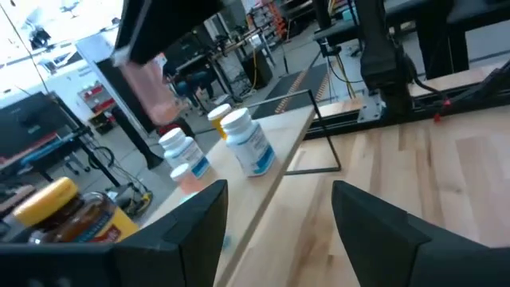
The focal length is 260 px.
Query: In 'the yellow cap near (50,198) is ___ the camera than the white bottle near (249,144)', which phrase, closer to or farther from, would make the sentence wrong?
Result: farther from
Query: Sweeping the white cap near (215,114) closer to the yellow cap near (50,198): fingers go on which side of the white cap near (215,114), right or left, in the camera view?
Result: right
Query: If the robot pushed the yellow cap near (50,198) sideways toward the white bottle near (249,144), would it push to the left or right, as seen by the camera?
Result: right
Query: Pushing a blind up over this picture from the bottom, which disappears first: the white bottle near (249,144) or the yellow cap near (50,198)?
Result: the yellow cap
